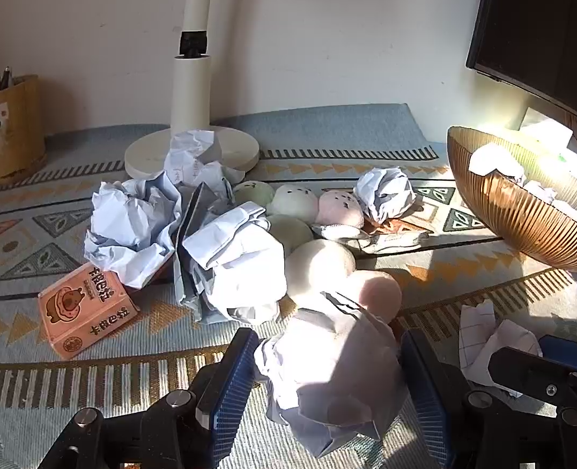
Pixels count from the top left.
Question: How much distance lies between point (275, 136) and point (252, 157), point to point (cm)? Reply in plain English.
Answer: The 3D distance between point (275, 136) and point (252, 157) comes to 10.8 centimeters.

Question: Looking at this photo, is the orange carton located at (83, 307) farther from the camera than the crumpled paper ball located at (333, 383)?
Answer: yes

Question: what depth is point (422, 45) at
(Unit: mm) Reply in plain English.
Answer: In camera coordinates, point (422, 45) has a depth of 441 millimeters.

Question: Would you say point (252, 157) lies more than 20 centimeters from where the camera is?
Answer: yes

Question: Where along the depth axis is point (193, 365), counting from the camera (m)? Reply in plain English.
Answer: Point (193, 365) is at a depth of 0.162 meters.

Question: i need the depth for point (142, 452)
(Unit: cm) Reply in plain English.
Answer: The estimated depth of point (142, 452) from the camera is 5.4 centimeters.

